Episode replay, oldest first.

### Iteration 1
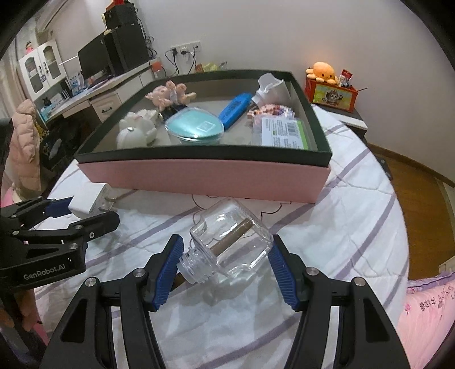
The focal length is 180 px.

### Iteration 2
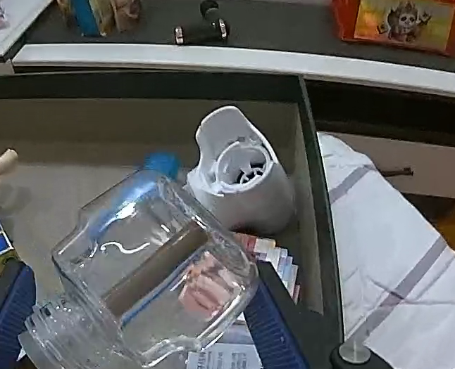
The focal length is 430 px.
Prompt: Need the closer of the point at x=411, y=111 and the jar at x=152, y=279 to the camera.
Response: the jar at x=152, y=279

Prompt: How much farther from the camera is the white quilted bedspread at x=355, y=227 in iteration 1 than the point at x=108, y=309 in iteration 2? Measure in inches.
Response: 1.0 inches

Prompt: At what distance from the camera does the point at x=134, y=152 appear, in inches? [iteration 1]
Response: 5.4 inches

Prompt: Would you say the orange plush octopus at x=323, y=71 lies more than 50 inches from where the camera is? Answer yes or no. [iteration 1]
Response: no

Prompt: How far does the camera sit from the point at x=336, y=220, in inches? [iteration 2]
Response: 9.5 inches

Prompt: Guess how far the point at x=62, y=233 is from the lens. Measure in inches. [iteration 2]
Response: 8.9 inches

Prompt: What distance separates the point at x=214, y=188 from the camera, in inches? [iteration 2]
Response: 8.1 inches

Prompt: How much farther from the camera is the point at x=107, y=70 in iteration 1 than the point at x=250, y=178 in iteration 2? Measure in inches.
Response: 31.5 inches

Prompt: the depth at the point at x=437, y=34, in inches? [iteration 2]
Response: 37.5 inches

